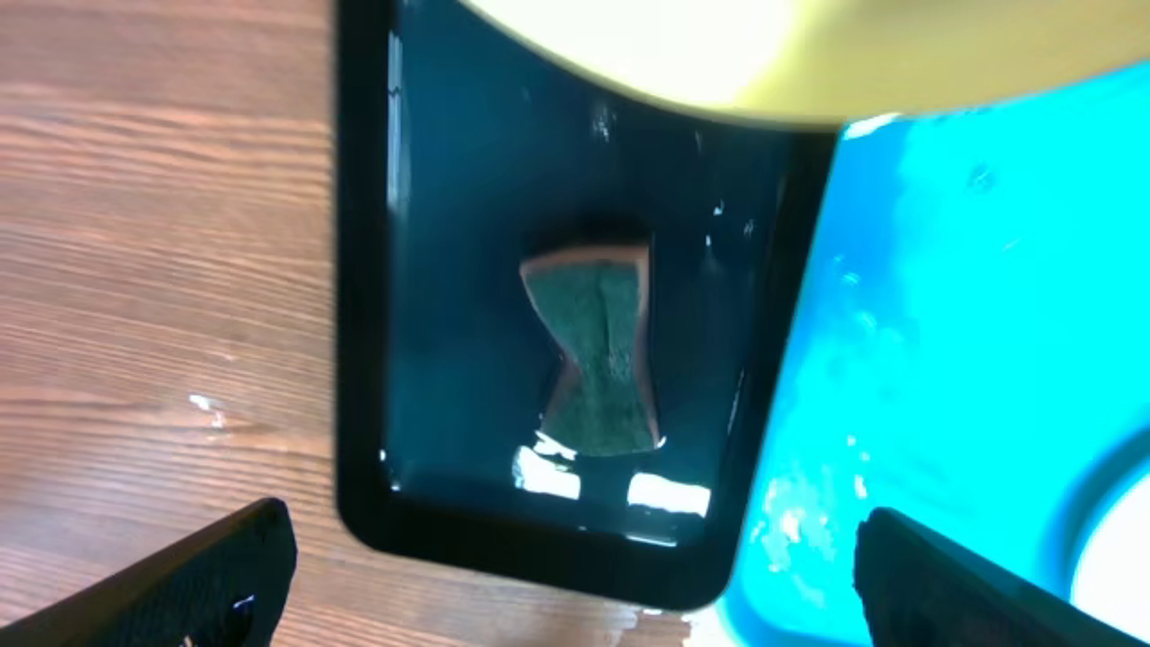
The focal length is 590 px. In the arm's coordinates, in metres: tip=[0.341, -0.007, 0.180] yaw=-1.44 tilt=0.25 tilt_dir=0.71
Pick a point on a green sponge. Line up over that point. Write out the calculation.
Green sponge: pixel (595, 351)
Spot straight below the gripper: (625, 316)
Gap right in the picture ≈ -0.013 m
Gap up in the picture ≈ -0.017 m
Picture right, in the arm's axes = (cos(yaw), sin(yaw)) = (cos(-1.44), sin(-1.44)) = (0.130, -0.991)
Picture up, in the arm's axes = (-sin(yaw), cos(yaw)) = (0.991, 0.130)
Move = gap right × picture right + gap up × picture up = -0.013 × (0.130, -0.991) + (-0.017) × (0.991, 0.130) = (-0.019, 0.011) m
New position = tip + move = (0.341, -0.007) + (-0.019, 0.011) = (0.322, 0.004) m
Distance to move = √((-0.019)² + 0.011²) = 0.022 m
Lined up already (within 0.02 m)? 0.022 ≥ 0.02, so no
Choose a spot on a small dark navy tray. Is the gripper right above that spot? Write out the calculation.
Small dark navy tray: pixel (433, 360)
Spot straight below the gripper: (625, 316)
Gap right in the picture ≈ -0.095 m
Gap up in the picture ≈ -0.032 m
Picture right, in the arm's axes = (cos(yaw), sin(yaw)) = (cos(-1.44), sin(-1.44)) = (0.130, -0.991)
Picture up, in the arm's axes = (-sin(yaw), cos(yaw)) = (0.991, 0.130)
Move = gap right × picture right + gap up × picture up = -0.095 × (0.130, -0.991) + (-0.032) × (0.991, 0.130) = (-0.044, 0.090) m
New position = tip + move = (0.341, -0.007) + (-0.044, 0.090) = (0.297, 0.083) m
Distance to move = √((-0.044)² + 0.090²) = 0.100 m
Lined up (within 0.02 m)? 0.100 ≥ 0.02, so no
